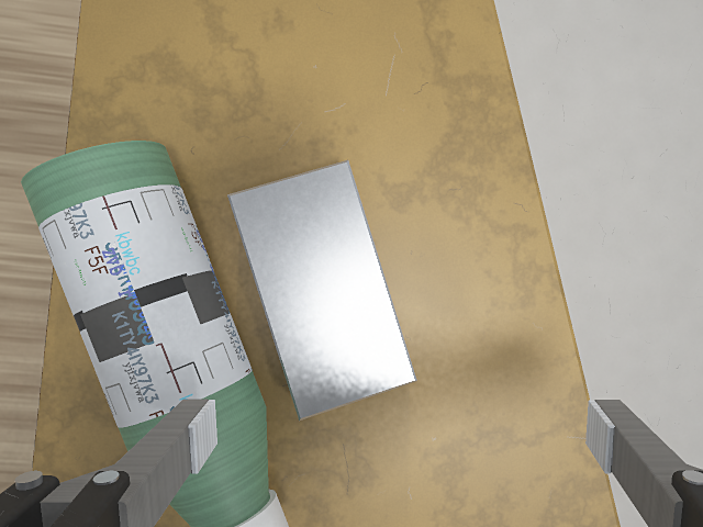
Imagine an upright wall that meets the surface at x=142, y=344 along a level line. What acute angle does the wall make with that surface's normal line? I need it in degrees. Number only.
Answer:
2
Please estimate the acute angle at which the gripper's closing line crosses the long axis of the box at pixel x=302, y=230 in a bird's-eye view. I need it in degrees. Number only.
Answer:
72
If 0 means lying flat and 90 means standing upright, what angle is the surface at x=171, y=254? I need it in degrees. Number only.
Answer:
46
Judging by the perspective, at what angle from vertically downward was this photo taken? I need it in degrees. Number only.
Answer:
1
